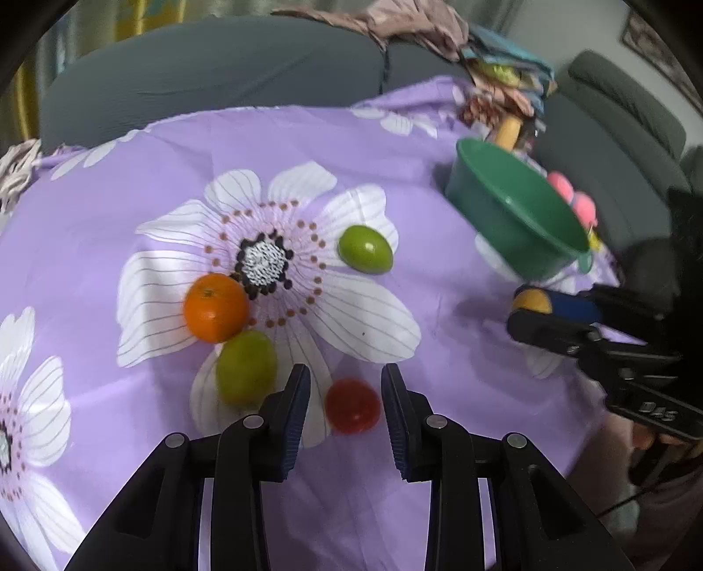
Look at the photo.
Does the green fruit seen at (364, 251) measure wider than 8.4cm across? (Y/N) N
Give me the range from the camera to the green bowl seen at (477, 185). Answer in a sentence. In this image, the depth of the green bowl seen at (477, 185) is roughly 21.6cm.
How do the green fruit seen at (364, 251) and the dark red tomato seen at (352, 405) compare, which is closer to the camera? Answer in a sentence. In the depth comparison of the green fruit seen at (364, 251) and the dark red tomato seen at (352, 405), the closer one is the dark red tomato.
